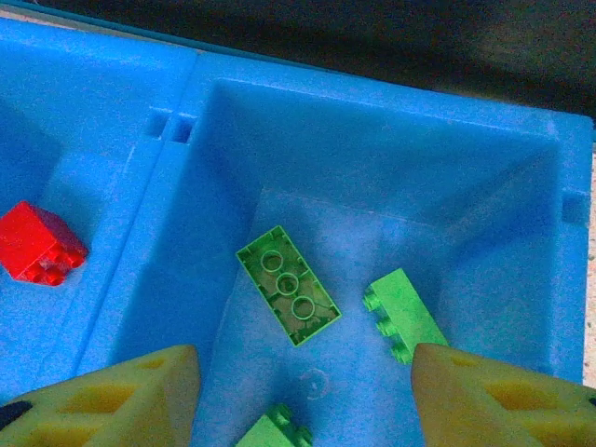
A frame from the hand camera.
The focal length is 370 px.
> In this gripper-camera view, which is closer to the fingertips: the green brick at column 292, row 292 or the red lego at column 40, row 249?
the green brick
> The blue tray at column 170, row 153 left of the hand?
yes
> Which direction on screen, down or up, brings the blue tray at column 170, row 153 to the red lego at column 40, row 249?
down
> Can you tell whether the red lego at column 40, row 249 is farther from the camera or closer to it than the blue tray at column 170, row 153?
farther
